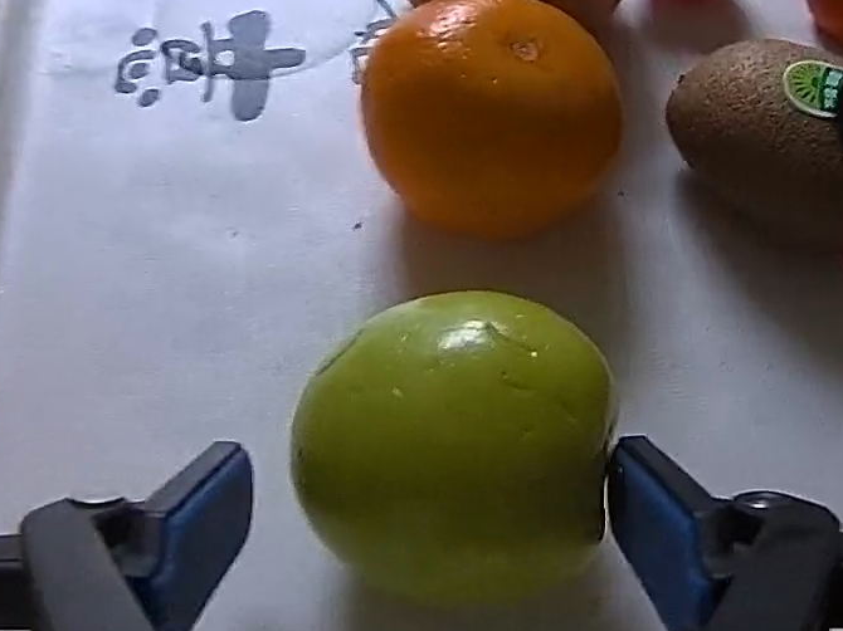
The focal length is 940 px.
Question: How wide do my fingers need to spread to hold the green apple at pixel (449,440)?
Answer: Approx. 4.7 cm

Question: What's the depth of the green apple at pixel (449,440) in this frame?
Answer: Approx. 12.7 cm

